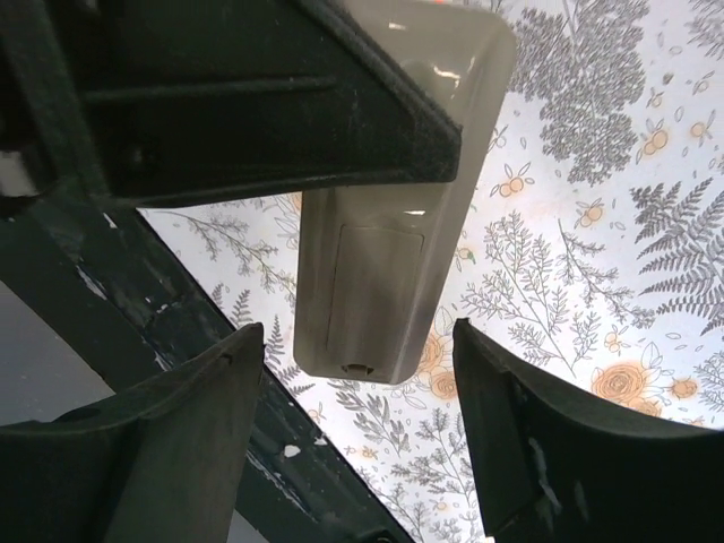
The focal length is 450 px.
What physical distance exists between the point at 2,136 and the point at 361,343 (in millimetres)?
107

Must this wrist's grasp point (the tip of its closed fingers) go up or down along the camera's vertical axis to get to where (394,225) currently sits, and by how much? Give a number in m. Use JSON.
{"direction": "up", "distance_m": 0.033}

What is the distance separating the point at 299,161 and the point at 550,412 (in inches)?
2.92

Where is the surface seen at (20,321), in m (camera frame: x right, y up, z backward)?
(-0.266, -0.035, -0.343)

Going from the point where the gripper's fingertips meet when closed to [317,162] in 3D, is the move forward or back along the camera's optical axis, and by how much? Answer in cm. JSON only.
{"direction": "back", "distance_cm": 4.5}

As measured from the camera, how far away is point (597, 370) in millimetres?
359

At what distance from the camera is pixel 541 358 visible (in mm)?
354

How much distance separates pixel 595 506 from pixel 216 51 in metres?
0.103

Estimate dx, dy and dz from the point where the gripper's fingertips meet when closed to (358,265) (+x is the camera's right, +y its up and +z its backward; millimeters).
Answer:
(0, 22, 18)

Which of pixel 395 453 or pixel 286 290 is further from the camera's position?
pixel 395 453

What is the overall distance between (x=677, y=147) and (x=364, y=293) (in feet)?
0.896

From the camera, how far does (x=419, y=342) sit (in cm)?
15.8

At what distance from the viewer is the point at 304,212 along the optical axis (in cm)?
13.1

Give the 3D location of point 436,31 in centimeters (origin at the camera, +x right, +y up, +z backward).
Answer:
(1.6, 5.4, -9.7)

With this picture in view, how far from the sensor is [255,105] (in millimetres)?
96

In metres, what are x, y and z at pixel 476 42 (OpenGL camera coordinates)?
(0.025, 0.052, -0.097)

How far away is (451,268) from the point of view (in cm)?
32.4

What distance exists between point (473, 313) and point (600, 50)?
19.1 cm

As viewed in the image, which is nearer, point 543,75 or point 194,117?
point 194,117

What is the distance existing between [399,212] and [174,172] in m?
0.057

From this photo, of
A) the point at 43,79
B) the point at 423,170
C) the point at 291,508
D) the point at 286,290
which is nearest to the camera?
the point at 43,79

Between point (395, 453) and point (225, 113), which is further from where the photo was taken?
point (395, 453)

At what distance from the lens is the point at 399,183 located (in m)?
0.108

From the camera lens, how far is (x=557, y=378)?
9.8cm

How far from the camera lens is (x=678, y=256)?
1.050ft

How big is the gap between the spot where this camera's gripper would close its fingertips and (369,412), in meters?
0.245

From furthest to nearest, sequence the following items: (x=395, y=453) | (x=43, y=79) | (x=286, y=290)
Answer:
(x=395, y=453) > (x=286, y=290) > (x=43, y=79)
